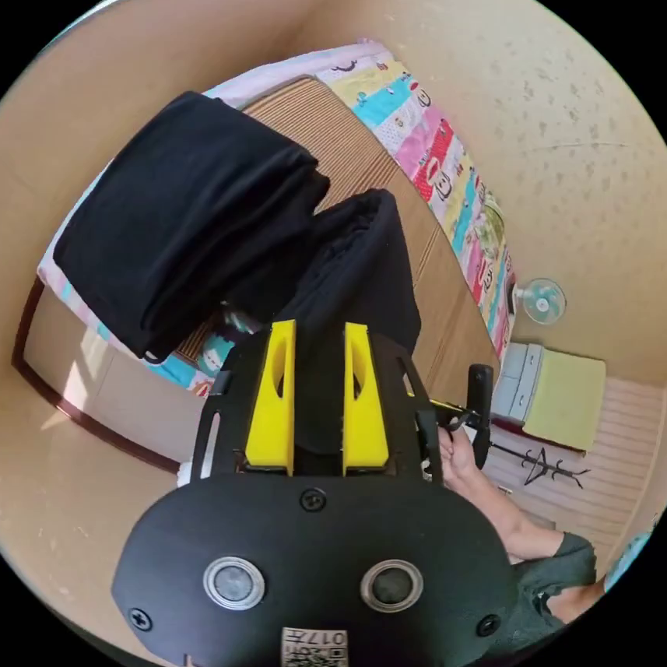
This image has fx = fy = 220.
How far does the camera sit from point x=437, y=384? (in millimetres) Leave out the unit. 888
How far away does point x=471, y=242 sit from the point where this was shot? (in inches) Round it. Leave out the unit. 37
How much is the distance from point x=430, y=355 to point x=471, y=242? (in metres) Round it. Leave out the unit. 0.64
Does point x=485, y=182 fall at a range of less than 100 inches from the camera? yes
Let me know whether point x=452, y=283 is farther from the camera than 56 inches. no
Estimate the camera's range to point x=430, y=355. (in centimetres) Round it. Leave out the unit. 83
